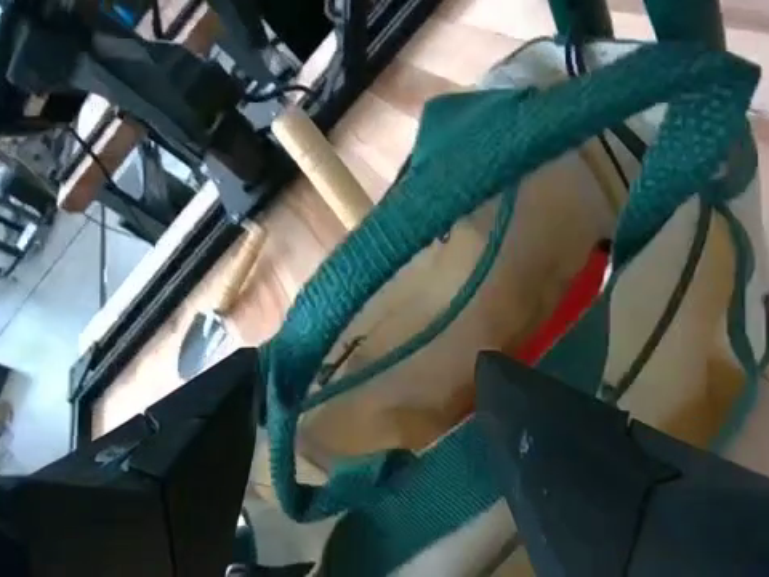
In a mirrored copy of this image, which would be further left, the pale wooden handle at [252, 246] or the teal loop handle at [494, 135]? Answer: the teal loop handle
In a mirrored, selfie-style preview of this shot, which way from the pale wooden handle at [252, 246] is the teal loop handle at [494, 135]: right or left? Answer: left
Stretching a string straight from the camera to each, which of the teal loop handle at [494, 135] or the pale wooden handle at [252, 246] needs more string? Answer: the pale wooden handle
Would the teal loop handle at [494, 135] need a longer hook than the pale wooden handle at [252, 246] to pull it in to the camera? Answer: no
